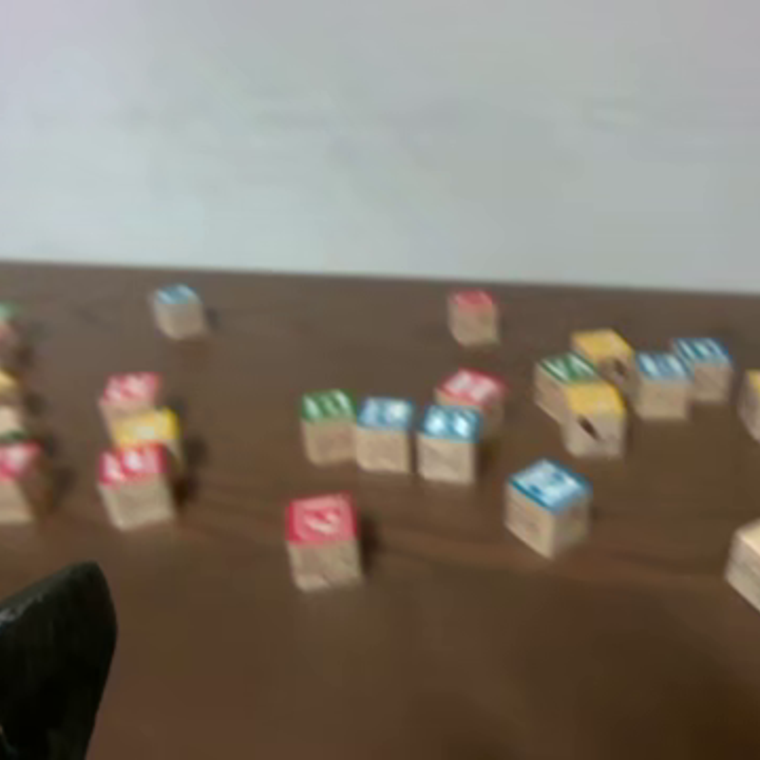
<question>If the left half of the photo were blacked out, could you still see the red-lettered cube at (x=136, y=467)?
a) yes
b) no</question>
<answer>b</answer>
<question>If the red-lettered cube at (x=136, y=467) were moved to the opposite side of the gripper, would it then be to the left of the gripper from the camera's view?
a) yes
b) no</question>
<answer>b</answer>
